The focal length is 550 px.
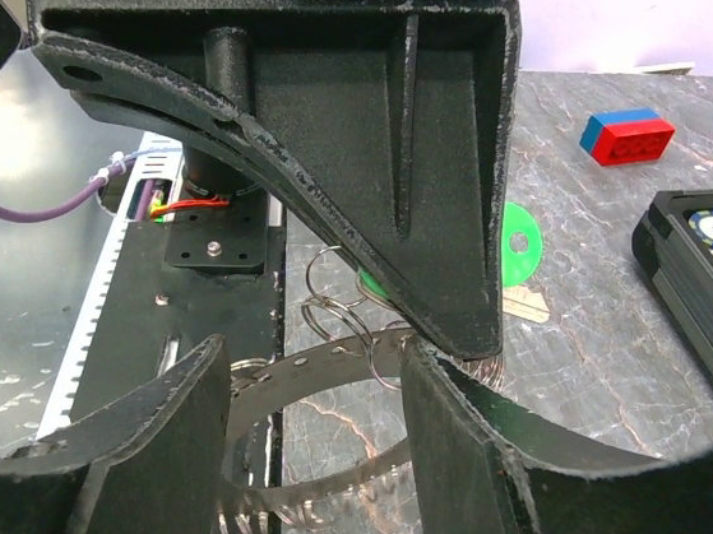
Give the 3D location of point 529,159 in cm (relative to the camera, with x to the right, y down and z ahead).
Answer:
(15.7, -9.7, 51.5)

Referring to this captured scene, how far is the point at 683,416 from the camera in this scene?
1.101 feet

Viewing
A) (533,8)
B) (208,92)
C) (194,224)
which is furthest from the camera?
(533,8)

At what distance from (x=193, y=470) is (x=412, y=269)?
0.066 metres

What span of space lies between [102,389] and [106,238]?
13.3 cm

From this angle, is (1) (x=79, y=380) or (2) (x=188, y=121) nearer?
(2) (x=188, y=121)

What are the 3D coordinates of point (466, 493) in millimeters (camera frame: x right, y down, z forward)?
(16, 33, 81)

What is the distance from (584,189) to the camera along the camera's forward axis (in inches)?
19.28

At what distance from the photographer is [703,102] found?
2.036 feet

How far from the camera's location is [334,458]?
0.971 ft

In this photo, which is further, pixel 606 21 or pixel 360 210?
pixel 606 21

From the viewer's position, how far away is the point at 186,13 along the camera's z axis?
0.107m

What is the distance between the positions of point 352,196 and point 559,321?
291 millimetres

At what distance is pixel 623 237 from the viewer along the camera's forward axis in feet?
1.469

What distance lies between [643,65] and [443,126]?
2.425 feet

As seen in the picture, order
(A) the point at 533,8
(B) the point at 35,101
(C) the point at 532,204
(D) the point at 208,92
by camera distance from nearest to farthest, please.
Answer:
1. (D) the point at 208,92
2. (C) the point at 532,204
3. (B) the point at 35,101
4. (A) the point at 533,8

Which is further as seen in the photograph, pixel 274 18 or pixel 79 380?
pixel 79 380

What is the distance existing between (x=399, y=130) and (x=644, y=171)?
1.539 feet

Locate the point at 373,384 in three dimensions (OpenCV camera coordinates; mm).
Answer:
(10, 71, 331)

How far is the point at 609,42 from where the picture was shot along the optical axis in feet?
2.351

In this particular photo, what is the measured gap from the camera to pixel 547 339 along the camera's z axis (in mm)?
368

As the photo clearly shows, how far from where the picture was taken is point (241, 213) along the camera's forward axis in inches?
16.30

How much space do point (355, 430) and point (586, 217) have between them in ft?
0.908
